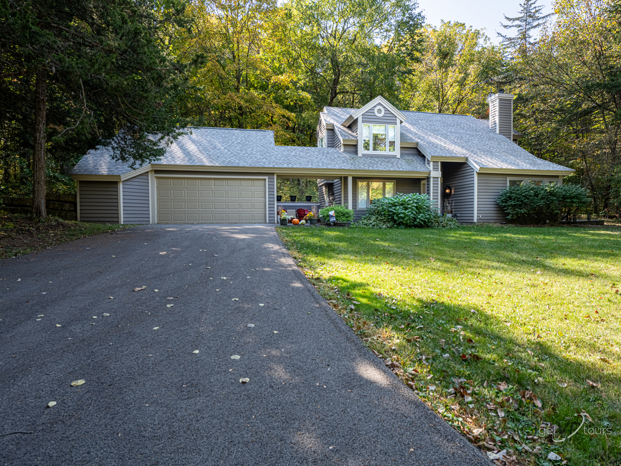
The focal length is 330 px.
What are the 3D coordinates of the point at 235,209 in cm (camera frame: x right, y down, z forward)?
(-323, -102, 1432)

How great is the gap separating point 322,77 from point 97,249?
21.3 meters

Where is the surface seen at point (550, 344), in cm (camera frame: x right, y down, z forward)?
(232, 108, 305)

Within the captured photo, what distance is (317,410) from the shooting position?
2215 millimetres

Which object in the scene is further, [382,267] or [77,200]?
[77,200]

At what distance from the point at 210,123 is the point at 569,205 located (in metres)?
22.2

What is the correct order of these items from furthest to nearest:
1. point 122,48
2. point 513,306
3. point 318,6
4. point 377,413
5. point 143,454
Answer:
1. point 318,6
2. point 122,48
3. point 513,306
4. point 377,413
5. point 143,454

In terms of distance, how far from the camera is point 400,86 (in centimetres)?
2647

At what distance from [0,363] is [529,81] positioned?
25.6 m

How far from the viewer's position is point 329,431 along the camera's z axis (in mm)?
2015

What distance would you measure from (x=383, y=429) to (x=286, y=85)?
24.2 metres

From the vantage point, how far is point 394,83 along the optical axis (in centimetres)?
2292

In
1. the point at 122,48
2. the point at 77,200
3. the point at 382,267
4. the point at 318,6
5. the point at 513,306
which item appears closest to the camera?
the point at 513,306

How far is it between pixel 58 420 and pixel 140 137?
8650mm

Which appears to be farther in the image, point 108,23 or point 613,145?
point 613,145

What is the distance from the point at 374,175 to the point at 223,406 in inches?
543

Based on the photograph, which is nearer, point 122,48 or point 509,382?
point 509,382

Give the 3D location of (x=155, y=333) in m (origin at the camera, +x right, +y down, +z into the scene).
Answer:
(-1.56, 1.02, 3.40)

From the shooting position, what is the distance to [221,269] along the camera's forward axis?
5.83 m

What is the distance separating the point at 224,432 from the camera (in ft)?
6.62

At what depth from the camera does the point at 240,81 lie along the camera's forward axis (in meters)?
23.6

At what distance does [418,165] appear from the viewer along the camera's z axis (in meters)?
15.5

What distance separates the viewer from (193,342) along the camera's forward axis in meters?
3.19
